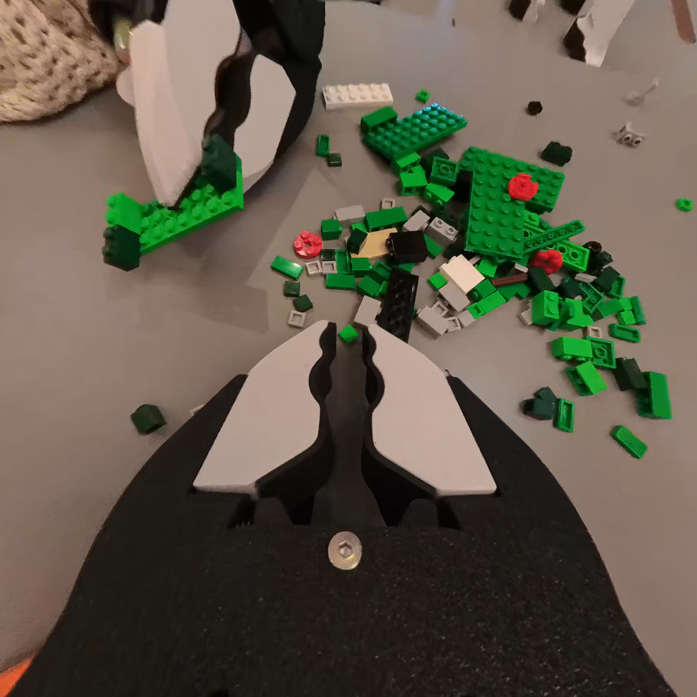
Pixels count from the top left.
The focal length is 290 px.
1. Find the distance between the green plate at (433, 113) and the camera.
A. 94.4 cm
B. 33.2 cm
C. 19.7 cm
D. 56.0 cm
C
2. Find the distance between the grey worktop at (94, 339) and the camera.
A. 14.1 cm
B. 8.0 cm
A
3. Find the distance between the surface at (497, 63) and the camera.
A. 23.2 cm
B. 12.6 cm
A
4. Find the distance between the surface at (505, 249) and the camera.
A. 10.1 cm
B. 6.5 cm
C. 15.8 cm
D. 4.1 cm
C
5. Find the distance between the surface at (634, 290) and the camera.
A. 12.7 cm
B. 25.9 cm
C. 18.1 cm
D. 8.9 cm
C
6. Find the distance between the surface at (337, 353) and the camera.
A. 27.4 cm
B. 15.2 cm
B
